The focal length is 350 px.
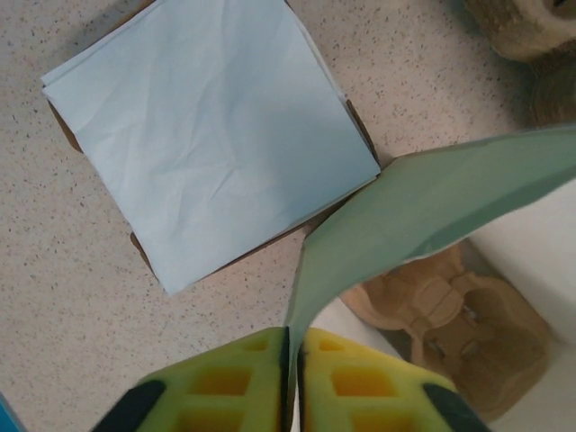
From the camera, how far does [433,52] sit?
0.301m

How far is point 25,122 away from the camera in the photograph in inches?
14.09

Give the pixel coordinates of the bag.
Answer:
[423,211]

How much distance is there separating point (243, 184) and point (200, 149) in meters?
0.044

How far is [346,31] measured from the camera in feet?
1.009

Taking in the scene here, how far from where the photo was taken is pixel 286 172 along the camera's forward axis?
10.66 inches

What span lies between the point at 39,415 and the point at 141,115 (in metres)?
0.377

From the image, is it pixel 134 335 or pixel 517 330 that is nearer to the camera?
pixel 517 330

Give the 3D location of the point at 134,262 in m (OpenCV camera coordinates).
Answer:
(-0.159, 0.049, 0.362)

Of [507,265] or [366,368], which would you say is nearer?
[366,368]

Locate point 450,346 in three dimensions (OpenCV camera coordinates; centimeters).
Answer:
(15.0, 12.1, 32.0)

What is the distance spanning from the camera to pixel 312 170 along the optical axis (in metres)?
0.268

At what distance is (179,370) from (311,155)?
8.57 inches

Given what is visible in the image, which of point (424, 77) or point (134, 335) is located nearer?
point (424, 77)

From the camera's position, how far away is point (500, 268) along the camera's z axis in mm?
288

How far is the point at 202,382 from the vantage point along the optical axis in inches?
2.61

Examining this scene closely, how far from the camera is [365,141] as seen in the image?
263 millimetres

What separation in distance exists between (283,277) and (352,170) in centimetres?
13.4
